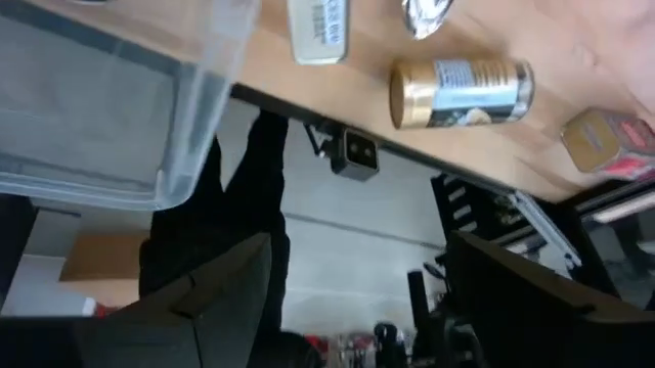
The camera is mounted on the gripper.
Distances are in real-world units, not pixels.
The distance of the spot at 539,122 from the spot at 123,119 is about 455 mm.
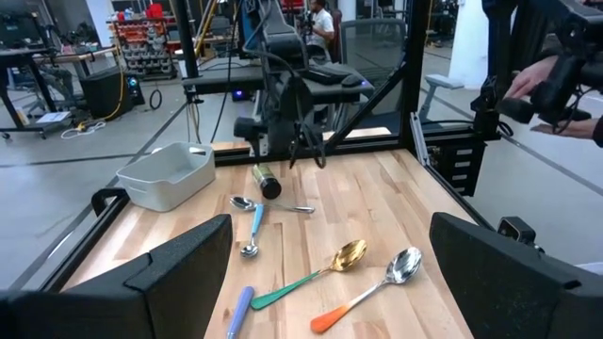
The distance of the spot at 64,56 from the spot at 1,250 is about 2886 mm.
